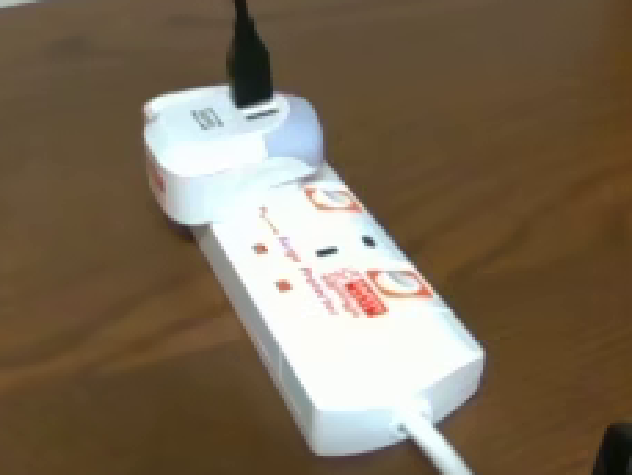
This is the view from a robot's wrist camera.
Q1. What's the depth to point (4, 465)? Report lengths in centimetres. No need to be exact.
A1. 28 cm

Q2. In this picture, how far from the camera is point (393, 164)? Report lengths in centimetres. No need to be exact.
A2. 43 cm

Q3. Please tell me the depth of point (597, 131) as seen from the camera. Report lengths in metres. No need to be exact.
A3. 0.46 m

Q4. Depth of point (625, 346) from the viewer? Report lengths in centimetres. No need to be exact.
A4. 34 cm

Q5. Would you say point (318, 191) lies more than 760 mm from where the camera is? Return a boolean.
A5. false

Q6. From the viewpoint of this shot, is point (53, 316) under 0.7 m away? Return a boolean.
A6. true

